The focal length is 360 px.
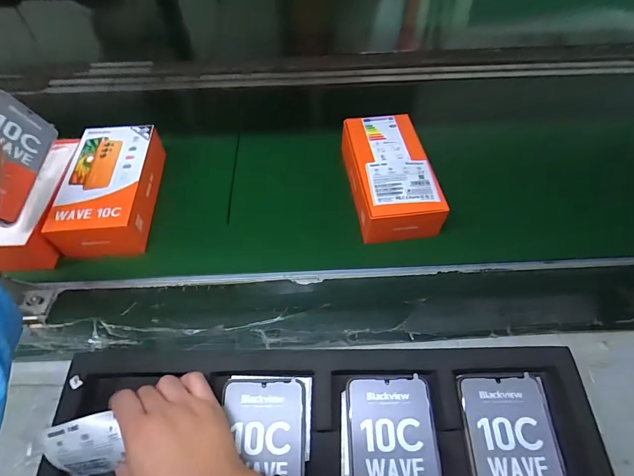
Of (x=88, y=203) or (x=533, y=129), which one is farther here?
(x=533, y=129)

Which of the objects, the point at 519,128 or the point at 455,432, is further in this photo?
the point at 519,128

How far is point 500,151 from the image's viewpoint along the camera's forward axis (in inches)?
51.64

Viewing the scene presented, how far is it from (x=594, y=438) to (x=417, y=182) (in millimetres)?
311

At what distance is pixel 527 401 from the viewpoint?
34.3cm

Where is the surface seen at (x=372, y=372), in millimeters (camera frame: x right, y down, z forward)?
(55, 132, 356)

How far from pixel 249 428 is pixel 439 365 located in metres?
0.190

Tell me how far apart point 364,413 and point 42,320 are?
370 mm

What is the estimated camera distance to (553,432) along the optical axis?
0.333m

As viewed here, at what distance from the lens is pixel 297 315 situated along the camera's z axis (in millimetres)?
417

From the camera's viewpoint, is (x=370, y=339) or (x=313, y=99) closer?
(x=370, y=339)

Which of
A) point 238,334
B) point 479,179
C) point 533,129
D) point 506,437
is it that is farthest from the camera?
point 479,179

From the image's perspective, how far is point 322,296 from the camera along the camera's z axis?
429 millimetres

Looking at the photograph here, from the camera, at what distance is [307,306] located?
42.3 centimetres

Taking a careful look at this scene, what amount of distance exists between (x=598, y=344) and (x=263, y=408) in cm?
37.0

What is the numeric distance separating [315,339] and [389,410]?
0.107 m

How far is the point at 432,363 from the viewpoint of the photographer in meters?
0.354

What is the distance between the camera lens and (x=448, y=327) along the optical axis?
0.413m

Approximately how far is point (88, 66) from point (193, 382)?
2.318ft

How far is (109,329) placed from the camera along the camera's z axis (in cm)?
40.5

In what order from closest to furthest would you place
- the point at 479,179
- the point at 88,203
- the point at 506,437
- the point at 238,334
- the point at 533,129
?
the point at 506,437, the point at 238,334, the point at 88,203, the point at 533,129, the point at 479,179

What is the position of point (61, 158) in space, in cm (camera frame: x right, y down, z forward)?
(-35.3, -10.9, 49.9)

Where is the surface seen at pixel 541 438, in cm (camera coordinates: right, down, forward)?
(20.3, 18.1, 32.6)
